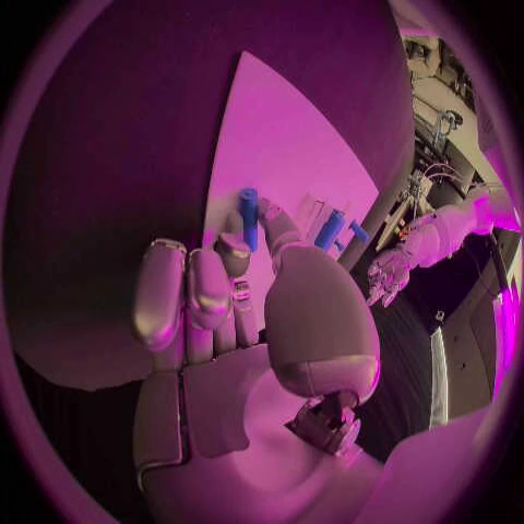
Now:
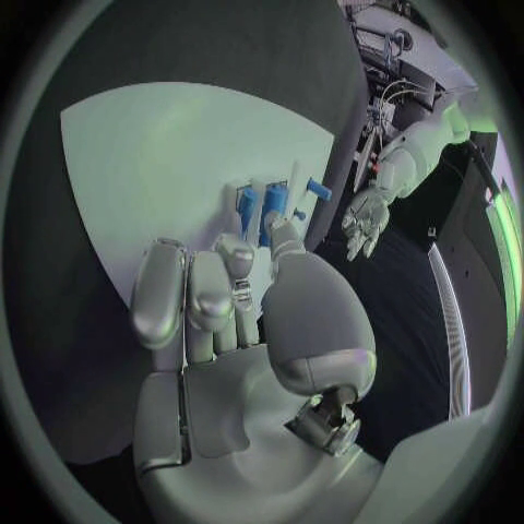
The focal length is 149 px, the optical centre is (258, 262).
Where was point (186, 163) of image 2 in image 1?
[292, 159]
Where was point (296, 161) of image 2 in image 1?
[349, 200]
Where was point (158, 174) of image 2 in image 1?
[275, 154]
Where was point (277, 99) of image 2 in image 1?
[354, 147]
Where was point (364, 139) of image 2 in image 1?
[397, 204]
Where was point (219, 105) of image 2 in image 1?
[324, 132]
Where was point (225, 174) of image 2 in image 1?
[309, 184]
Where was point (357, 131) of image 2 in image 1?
[395, 194]
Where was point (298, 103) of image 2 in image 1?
[364, 155]
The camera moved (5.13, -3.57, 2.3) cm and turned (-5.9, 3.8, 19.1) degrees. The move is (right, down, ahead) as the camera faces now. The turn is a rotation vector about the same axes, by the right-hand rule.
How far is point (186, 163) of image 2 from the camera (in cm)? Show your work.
Same point in image 1: (292, 159)
Lens distortion: too large to triangulate
Depth ≈ 9.8 cm
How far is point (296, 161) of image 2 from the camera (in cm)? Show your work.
Same point in image 1: (349, 200)
Lens distortion: too large to triangulate
Depth ≈ 21.4 cm
